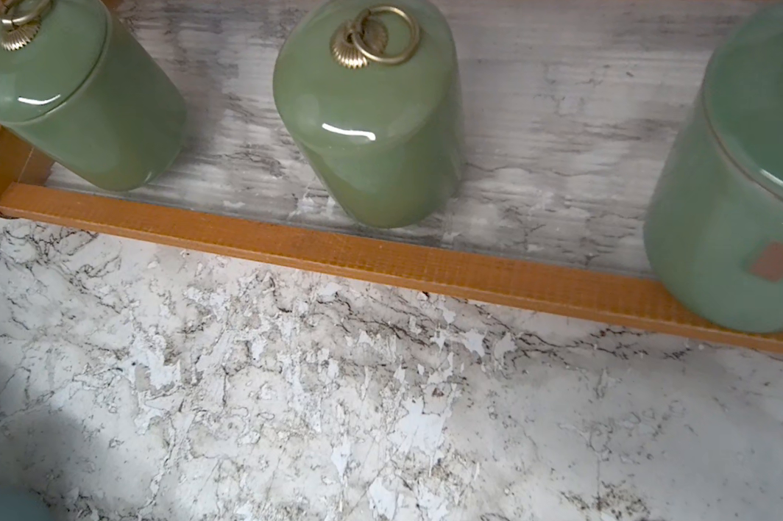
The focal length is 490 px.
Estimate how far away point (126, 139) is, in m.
0.26
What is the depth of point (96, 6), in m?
0.23
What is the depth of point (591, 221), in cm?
24.7
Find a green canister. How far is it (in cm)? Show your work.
Position in the image: (366, 66)
Edge pixels: (281, 117), (460, 97)
Span in pixels = sqrt((460 - 281)**2 + (117 - 97)**2) = 180 px
True span ~ 7.0 cm
Distance from the camera = focal length * true span / span in pixels = 490 * 7.0 / 180 = 19.1 cm
